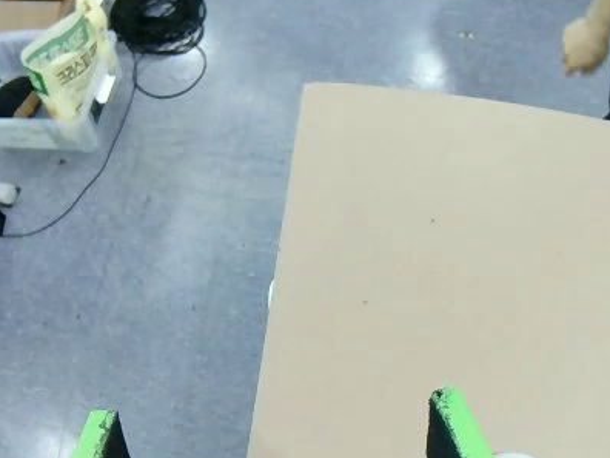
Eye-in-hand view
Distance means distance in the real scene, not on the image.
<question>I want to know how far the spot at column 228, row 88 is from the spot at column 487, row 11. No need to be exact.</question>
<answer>1.0 metres</answer>
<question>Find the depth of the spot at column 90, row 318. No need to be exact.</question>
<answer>1.4 metres</answer>
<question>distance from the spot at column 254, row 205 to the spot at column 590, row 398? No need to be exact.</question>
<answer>1.2 metres</answer>
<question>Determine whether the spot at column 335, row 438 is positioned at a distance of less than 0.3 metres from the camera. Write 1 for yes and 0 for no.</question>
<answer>0</answer>
